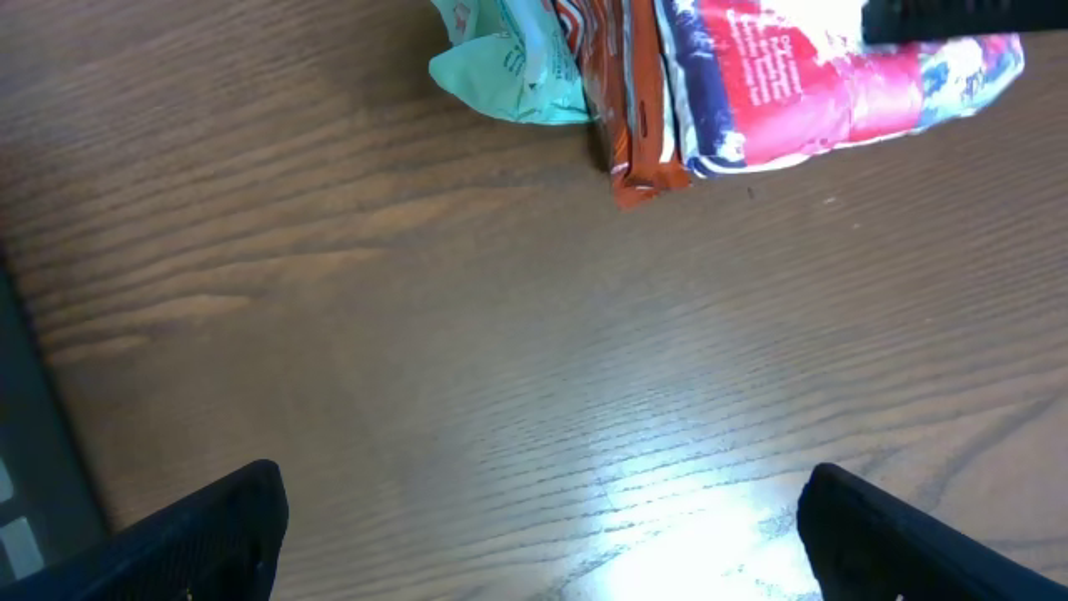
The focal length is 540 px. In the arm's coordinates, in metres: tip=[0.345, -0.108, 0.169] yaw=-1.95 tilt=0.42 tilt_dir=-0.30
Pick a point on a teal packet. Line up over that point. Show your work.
Teal packet: pixel (506, 69)
Going straight down, the gripper lands at: (547, 355)
Offset right in the image: about -0.019 m
Offset up in the image: about 0.125 m
Image right, in the arm's axes = (cos(yaw), sin(yaw)) = (cos(-1.95), sin(-1.95)) = (-0.370, -0.929)
Image up, in the arm's axes = (-sin(yaw), cos(yaw)) = (0.929, -0.370)
Move = offset right * image right + offset up * image up = -0.019 * (-0.370, -0.929) + 0.125 * (0.929, -0.370) = (0.123, -0.029) m
Goal = tip + move = (0.345, -0.108) + (0.123, -0.029) = (0.468, -0.137) m
Distance to move = sqrt(0.123^2 + (-0.029)^2) = 0.126 m
Lined up before the move (within 0.02 m)? 0.126 >= 0.02, so no
